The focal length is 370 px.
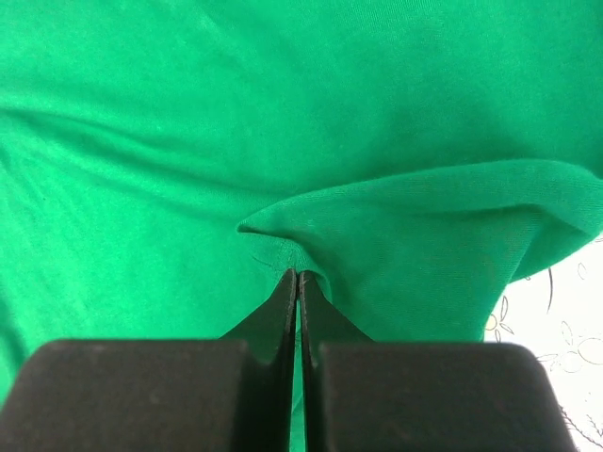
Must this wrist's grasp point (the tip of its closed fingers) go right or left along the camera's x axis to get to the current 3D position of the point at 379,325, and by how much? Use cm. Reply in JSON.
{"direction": "right", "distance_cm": 3.6}

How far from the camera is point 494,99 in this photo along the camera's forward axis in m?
0.139

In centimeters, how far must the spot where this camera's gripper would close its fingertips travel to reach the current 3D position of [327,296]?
2.3

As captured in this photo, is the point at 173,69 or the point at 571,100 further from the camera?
the point at 173,69

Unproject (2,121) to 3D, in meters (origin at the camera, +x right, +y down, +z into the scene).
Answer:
(-0.171, -0.062, 0.210)

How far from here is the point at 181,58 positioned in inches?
6.73

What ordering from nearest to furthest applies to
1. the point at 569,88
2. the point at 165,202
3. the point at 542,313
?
1. the point at 569,88
2. the point at 542,313
3. the point at 165,202

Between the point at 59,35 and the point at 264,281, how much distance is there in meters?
0.162

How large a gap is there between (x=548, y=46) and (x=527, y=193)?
56 millimetres

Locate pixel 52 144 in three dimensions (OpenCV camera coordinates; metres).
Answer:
(-0.136, -0.047, 0.199)

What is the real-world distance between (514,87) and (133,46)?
0.169 meters

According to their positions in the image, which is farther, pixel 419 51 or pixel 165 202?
pixel 165 202

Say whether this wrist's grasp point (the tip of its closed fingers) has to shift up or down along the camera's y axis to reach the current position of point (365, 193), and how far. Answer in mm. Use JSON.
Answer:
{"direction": "up", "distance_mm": 33}

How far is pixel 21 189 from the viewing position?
22.2 centimetres

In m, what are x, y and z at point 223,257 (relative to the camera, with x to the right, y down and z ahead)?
(-0.040, 0.014, 0.191)

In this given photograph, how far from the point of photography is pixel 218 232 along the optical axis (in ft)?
0.616

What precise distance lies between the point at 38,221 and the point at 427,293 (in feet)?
0.746

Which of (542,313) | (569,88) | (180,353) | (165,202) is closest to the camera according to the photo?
(180,353)

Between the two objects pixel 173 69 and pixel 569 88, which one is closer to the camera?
pixel 569 88

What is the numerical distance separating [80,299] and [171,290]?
7.1 centimetres

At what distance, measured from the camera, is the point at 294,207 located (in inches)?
6.08

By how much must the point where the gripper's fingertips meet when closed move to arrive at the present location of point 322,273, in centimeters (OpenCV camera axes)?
(1.0, 0.0, 1.2)

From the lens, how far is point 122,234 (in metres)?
0.207

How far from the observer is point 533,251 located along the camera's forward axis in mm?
137

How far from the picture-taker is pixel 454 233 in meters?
0.142

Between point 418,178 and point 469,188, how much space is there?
0.057ft

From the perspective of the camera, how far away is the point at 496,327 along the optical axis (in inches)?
6.31
